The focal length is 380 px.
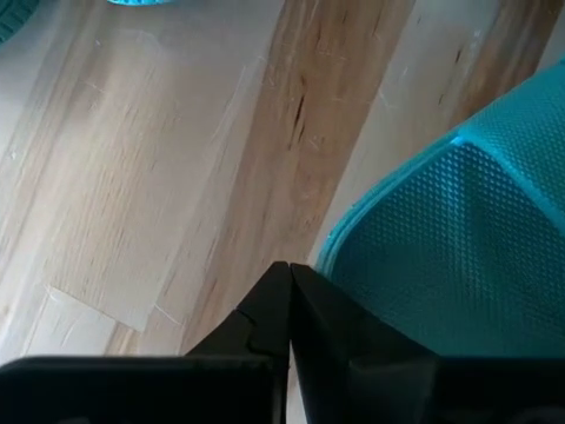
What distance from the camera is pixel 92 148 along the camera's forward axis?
0.482 ft

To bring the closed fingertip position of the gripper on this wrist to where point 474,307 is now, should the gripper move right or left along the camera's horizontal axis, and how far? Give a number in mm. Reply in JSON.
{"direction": "right", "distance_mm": 53}

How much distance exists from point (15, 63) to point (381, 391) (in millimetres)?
187

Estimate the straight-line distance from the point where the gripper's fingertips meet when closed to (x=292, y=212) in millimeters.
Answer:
32

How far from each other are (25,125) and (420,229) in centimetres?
15.8

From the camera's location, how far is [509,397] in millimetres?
37

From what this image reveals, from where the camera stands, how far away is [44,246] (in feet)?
0.478

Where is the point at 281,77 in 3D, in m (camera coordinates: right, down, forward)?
(0.000, -0.049, 0.140)

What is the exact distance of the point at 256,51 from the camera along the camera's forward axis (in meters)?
0.142

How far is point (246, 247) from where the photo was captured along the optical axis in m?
0.135

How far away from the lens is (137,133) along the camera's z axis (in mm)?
145

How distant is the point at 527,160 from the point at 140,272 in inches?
5.16

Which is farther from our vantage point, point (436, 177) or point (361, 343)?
point (436, 177)

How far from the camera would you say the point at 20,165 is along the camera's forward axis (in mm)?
151

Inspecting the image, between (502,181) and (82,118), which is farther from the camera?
(82,118)

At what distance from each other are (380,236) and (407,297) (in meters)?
0.020

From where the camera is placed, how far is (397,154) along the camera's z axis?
0.132 meters

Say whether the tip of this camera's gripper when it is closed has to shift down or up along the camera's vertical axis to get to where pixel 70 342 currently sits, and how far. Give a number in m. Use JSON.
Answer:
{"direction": "down", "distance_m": 0.030}

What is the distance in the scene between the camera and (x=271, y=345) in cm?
6.0

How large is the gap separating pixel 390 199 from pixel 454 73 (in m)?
0.052

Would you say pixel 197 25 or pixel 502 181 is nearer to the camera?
pixel 502 181

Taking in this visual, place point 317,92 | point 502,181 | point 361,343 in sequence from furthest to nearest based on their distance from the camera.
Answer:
point 317,92
point 502,181
point 361,343

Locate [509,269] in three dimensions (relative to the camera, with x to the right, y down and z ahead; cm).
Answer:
(6.5, 1.7, 11.3)

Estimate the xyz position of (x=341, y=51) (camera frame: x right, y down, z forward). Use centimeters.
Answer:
(2.1, -5.7, 13.8)

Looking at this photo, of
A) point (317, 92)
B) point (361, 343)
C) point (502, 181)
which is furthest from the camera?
point (317, 92)

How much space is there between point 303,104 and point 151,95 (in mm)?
59

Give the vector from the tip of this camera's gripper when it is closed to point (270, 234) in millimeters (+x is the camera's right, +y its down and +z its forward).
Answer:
(-8, -12, 25)
